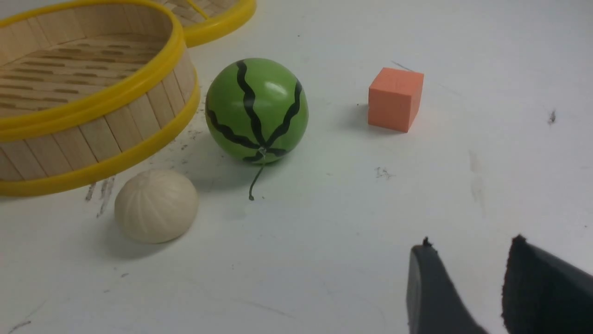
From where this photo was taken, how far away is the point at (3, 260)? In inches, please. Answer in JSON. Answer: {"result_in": 11.0}
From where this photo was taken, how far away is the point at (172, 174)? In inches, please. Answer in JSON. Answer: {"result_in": 10.9}
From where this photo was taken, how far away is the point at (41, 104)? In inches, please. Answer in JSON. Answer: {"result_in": 14.6}
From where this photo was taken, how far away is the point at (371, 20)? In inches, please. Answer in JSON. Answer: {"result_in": 19.0}
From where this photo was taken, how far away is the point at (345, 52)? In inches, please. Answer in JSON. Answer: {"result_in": 17.1}
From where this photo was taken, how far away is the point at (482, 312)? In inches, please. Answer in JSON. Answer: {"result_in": 8.7}
